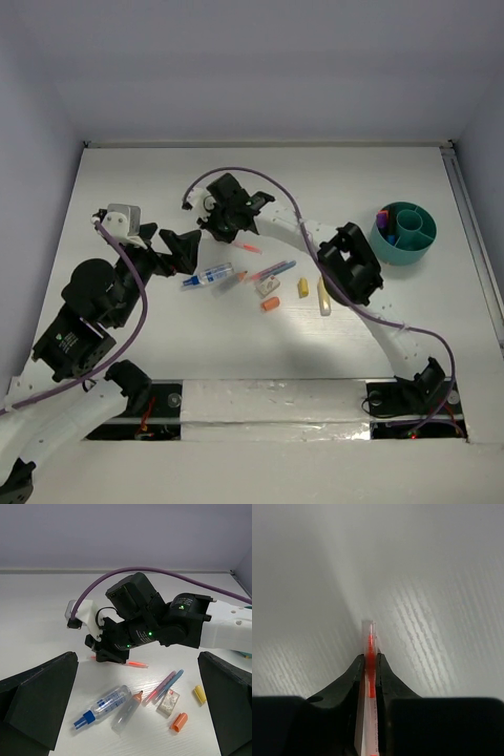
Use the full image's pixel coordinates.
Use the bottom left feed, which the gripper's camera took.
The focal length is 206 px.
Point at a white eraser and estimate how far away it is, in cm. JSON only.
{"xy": [168, 702], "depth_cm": 46.2}
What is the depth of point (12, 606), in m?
0.522
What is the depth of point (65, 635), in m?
0.510
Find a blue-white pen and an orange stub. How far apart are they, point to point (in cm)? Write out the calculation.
Blue-white pen: pixel (172, 681), depth: about 50.4 cm
Orange stub: pixel (179, 721), depth: about 43.8 cm
Difference in the image plane: about 6.9 cm
Depth difference = 50.4 - 43.8 = 6.6 cm
Distance = sqrt(difference in the image plane^2 + depth difference^2) = sqrt(6.9^2 + 6.6^2) = 9.5 cm
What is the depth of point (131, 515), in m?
0.618
